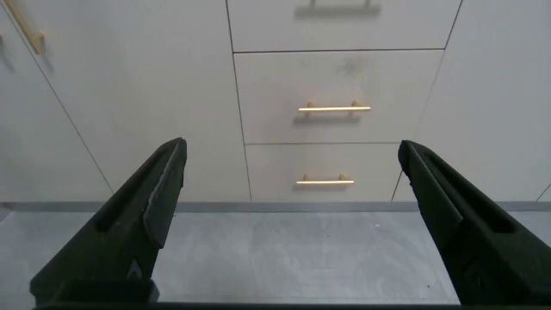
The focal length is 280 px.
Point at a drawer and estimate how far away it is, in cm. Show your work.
Location: (381, 78)
Edges: (239, 98), (427, 95)
Size in the image = sqrt((427 - 239)^2 + (98 - 95)^2) = 188 px
Physical size: about 42.9 cm
Depth = focal length * physical size / size in the image = 280 * 42.9 / 188 = 63.9 cm
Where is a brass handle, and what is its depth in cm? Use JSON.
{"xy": [35, 37], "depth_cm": 54.3}
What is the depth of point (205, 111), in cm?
66.1
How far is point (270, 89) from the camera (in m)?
0.624
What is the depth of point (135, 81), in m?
0.607
